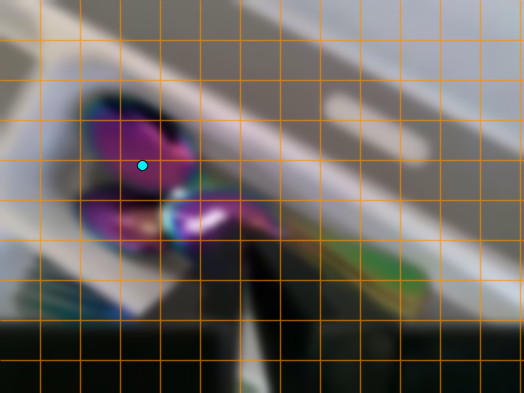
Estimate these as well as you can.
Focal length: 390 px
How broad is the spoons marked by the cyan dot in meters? 0.027 meters
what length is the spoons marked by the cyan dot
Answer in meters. 0.040 meters
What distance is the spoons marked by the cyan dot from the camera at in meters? 0.128 meters
